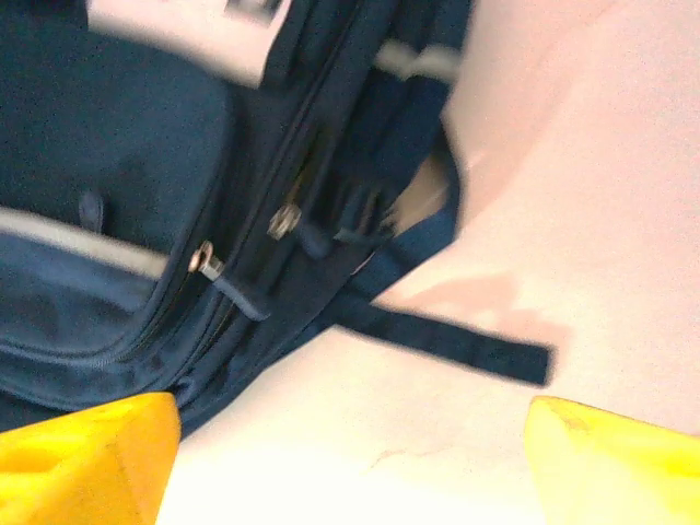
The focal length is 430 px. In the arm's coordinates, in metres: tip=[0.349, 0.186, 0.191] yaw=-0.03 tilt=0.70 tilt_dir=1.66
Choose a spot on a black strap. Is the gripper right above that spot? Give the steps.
Black strap: pixel (448, 341)
Spot straight below the gripper: (381, 382)
Gap right in the picture ≈ 0.041 m
Gap up in the picture ≈ 0.024 m
Picture right, in the arm's axes = (cos(yaw), sin(yaw)) = (cos(-0.03), sin(-0.03)) = (1.000, -0.030)
Picture up, in the arm's axes = (-sin(yaw), cos(yaw)) = (0.030, 1.000)
Move = gap right × picture right + gap up × picture up = 0.041 × (1.000, -0.030) + 0.024 × (0.030, 1.000) = (0.042, 0.023) m
Target = tip + move = (0.349, 0.186) + (0.042, 0.023) = (0.391, 0.209) m
Distance to move = √(0.042² + 0.023²) = 0.048 m
Lined up (within 0.02 m)? 0.048 ≥ 0.02, so no
